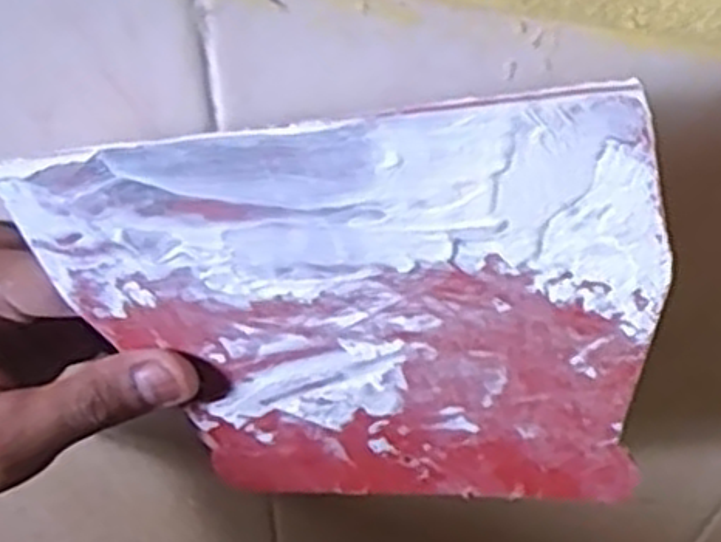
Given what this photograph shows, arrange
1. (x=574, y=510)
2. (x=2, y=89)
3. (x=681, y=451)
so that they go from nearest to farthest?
(x=2, y=89)
(x=681, y=451)
(x=574, y=510)

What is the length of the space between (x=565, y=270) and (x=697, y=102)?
52 mm

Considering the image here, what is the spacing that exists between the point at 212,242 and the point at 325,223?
0.035 metres

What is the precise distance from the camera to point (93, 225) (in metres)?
0.283

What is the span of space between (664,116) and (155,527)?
400mm

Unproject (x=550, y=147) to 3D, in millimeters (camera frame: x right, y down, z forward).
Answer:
(42, -27, 224)

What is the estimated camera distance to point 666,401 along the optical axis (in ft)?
1.198

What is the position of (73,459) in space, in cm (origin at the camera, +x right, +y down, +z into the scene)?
(-13.4, 8.8, 48.5)

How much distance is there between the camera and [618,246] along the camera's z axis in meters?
0.235

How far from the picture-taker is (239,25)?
0.842 ft

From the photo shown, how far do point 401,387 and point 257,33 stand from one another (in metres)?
0.105

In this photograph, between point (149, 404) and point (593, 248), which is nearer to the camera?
point (593, 248)

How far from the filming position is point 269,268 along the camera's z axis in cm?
27.5

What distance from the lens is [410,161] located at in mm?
239

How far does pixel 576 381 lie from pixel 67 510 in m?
0.365

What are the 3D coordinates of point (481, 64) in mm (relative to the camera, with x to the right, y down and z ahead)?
(30, -51, 249)

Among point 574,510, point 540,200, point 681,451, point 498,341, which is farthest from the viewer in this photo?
point 574,510

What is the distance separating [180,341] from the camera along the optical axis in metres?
0.305

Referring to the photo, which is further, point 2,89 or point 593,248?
point 2,89

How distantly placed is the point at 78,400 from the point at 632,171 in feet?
0.592

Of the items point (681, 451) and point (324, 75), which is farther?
point (681, 451)

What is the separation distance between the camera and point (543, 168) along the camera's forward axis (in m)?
0.228

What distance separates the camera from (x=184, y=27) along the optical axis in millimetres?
260
